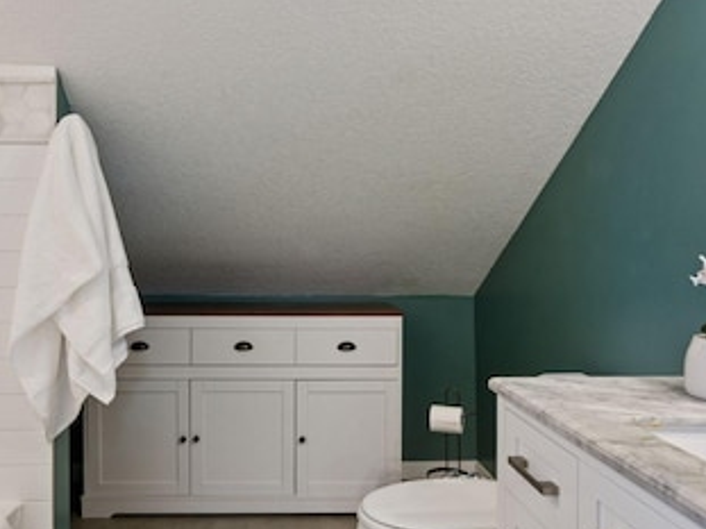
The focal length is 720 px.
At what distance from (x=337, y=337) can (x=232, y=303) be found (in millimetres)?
618

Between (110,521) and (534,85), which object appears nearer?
(534,85)

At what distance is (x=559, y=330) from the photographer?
2562 millimetres

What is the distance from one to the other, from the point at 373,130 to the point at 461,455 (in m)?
1.82

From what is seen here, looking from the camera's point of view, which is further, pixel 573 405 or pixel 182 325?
pixel 182 325

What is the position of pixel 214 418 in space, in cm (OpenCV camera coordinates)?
(-60, 66, 306)

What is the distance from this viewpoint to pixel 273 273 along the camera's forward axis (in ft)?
10.8

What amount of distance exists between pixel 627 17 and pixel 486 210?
3.33 feet

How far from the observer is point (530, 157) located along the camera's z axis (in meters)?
2.56

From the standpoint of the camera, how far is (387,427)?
313cm

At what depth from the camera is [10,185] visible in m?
2.06

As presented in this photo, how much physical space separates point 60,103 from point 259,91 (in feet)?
1.99

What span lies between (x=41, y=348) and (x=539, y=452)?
1397mm

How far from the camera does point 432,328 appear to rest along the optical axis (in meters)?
3.56

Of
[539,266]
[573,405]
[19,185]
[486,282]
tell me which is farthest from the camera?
[486,282]

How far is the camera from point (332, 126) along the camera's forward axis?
2375mm

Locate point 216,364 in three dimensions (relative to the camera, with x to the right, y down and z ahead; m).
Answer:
(-0.59, 0.43, 3.06)

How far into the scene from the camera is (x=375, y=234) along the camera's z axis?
3003 millimetres

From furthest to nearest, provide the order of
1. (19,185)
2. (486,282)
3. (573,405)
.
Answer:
(486,282) > (19,185) > (573,405)

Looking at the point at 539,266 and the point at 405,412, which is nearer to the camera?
the point at 539,266

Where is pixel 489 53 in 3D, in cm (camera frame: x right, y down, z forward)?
(39, -62, 210)

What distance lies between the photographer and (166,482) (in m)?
3.05

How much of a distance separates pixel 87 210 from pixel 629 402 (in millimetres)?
1473
